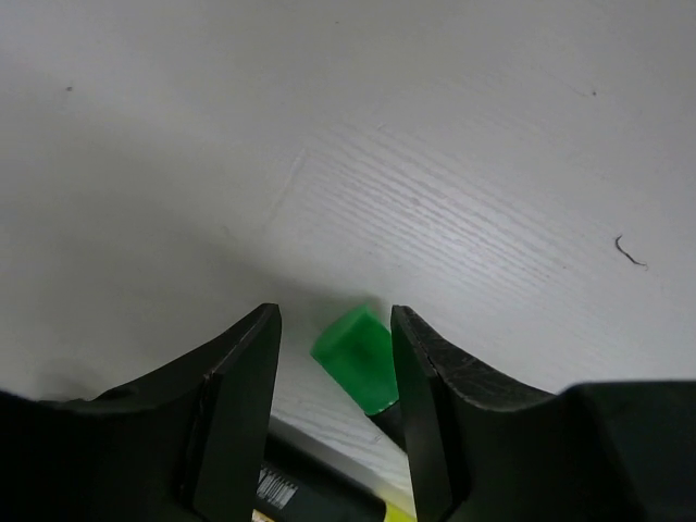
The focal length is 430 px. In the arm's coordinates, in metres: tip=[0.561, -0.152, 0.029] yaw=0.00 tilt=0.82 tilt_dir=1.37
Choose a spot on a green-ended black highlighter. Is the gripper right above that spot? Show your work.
Green-ended black highlighter: pixel (353, 348)
Going straight down, the gripper lands at: (331, 309)
Offset right in the image ≈ 0.006 m
Offset up in the image ≈ -0.012 m
Image right, in the arm's axes = (cos(yaw), sin(yaw)) = (cos(0.00), sin(0.00)) = (1.000, 0.000)
Image up, in the arm's axes = (-sin(yaw), cos(yaw)) = (0.000, 1.000)
Move = offset right · image right + offset up · image up = 0.006 · (1.000, 0.000) + (-0.012) · (0.000, 1.000) = (0.006, -0.012) m
Goal = tip + move = (0.561, -0.152) + (0.006, -0.012) = (0.567, -0.164) m
Distance to move = √(0.006² + (-0.012)²) = 0.013 m
Lined up (within 0.02 m)? 0.013 < 0.02, so yes
